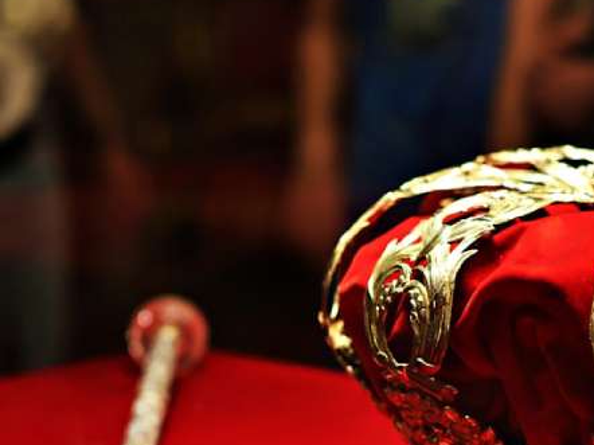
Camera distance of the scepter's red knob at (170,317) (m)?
Close to 1.962m.

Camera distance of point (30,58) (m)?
Close to 2.698m.

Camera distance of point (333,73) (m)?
Close to 2.486m.

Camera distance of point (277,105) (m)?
Close to 2.662m.

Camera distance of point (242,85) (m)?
Close to 2.714m.

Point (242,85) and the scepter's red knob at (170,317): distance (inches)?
approx 31.2in

